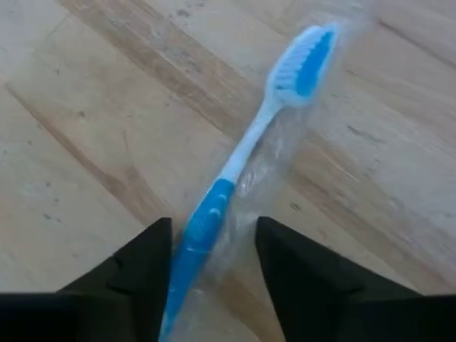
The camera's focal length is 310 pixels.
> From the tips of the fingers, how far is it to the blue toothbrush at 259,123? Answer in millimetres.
Estimated at 41 millimetres.
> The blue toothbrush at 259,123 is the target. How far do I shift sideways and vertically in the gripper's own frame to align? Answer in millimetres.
It's 17 millimetres to the right and 34 millimetres up in the gripper's frame.
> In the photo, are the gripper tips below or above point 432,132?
The gripper tips appear below point 432,132 in the photo.
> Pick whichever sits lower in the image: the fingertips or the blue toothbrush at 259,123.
In the image, the fingertips appear lower than the blue toothbrush at 259,123.
